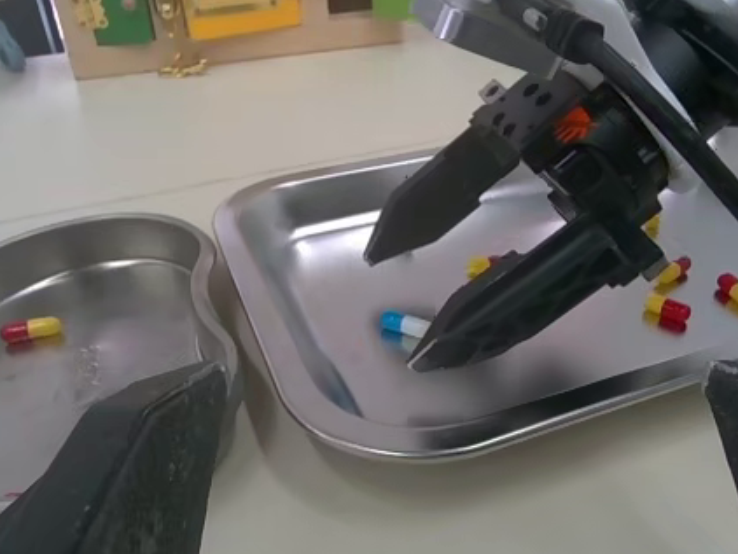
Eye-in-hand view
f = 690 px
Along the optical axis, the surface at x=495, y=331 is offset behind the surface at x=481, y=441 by three centimetres.
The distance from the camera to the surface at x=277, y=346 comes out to twenty-two centimetres.
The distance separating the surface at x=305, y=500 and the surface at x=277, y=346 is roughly five centimetres.
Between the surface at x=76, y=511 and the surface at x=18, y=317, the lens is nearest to the surface at x=76, y=511.
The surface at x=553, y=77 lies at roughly twenty-one centimetres from the camera.
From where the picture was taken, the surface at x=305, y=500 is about twenty centimetres away.
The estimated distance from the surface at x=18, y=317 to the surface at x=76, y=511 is twenty-five centimetres.
